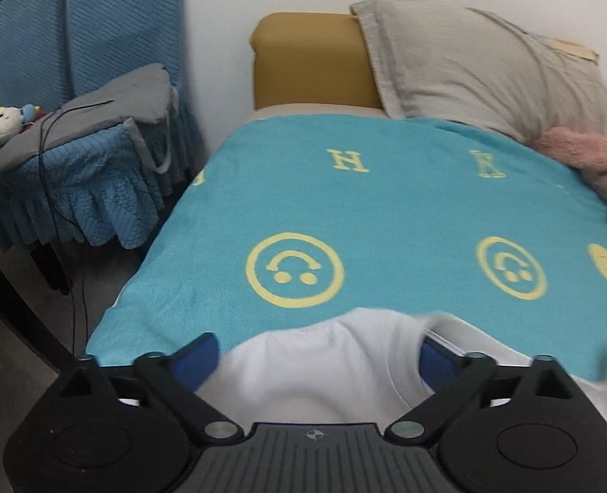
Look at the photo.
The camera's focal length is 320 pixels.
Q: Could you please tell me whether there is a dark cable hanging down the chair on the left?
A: Yes, there is.
Q: Calculate the distance from the teal blanket @ (355, 202) to the grey pillow @ (483, 62).
A: 439mm
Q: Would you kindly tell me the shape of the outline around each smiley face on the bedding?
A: The outline around each smiley face is a circle.
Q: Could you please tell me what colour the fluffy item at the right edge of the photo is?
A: Pink
Q: How far do you reckon the surface at (53, 340) is from the surface at (208, 424)?
A: 609mm
Q: Estimate the distance that separates the blue-covered chair @ (78, 168) and the mustard headboard @ (313, 57).
A: 480mm
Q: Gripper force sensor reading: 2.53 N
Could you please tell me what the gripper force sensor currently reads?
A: The gripper force sensor reads 2.53 N.
